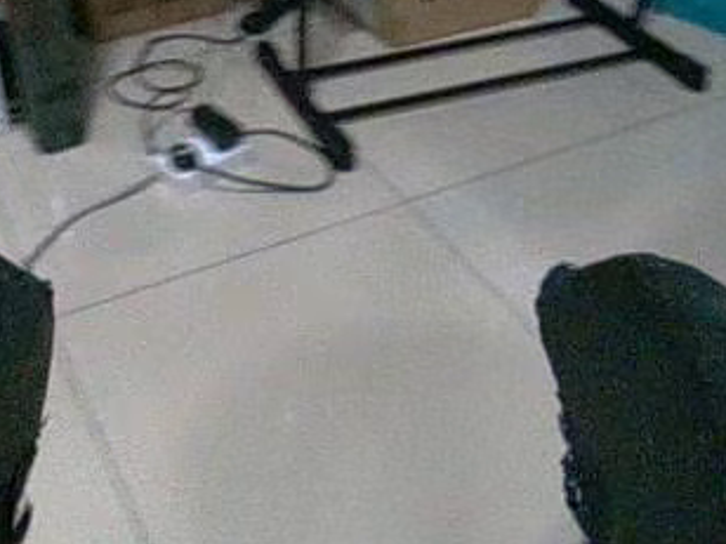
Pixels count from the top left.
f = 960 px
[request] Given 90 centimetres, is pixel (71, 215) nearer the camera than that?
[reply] no
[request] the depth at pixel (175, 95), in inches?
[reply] approximately 60.0 inches
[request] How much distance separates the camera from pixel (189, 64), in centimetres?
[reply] approximately 158.7 centimetres
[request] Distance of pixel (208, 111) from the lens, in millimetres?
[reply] approximately 1371 millimetres
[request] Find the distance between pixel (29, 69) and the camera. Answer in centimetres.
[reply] approximately 131.9 centimetres
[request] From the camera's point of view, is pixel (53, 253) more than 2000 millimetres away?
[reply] no
